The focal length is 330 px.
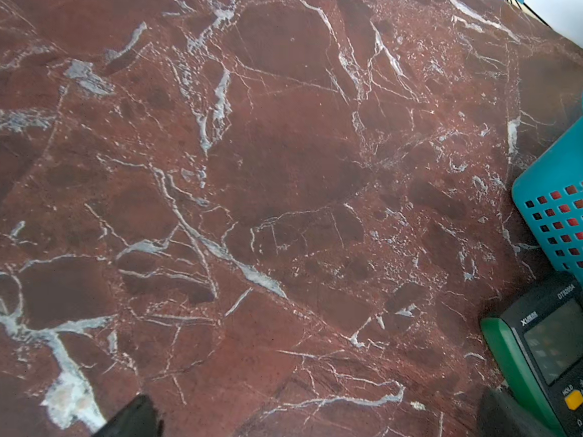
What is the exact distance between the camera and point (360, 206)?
0.815ft

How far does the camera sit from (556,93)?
32.9 centimetres

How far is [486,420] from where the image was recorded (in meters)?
0.09

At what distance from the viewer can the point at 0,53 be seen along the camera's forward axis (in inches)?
8.93

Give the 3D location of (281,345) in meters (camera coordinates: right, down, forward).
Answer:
(-0.005, 0.074, 0.212)

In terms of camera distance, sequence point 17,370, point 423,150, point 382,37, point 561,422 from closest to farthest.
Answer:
point 17,370 → point 561,422 → point 423,150 → point 382,37

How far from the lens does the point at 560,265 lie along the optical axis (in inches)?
10.02

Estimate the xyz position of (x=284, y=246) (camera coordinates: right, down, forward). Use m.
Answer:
(-0.004, 0.018, 0.229)

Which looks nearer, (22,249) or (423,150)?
(22,249)

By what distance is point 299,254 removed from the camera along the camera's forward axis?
0.752 feet

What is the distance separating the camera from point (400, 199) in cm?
25.7

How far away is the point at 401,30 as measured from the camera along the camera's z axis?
0.30 metres

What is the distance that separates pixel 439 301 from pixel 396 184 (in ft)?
0.29

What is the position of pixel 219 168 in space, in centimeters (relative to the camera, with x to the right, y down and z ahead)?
(-4.8, -3.2, 23.4)

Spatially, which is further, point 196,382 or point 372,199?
point 372,199

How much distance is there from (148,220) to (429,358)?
0.21 metres

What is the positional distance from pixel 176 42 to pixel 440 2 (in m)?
0.26

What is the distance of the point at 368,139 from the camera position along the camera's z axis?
0.27 metres

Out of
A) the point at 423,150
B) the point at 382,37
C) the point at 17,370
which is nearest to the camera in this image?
the point at 17,370

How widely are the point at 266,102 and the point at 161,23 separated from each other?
9.3cm

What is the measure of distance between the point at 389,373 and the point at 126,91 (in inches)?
9.85

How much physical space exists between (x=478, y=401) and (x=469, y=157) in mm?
181

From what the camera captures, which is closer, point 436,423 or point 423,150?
point 436,423
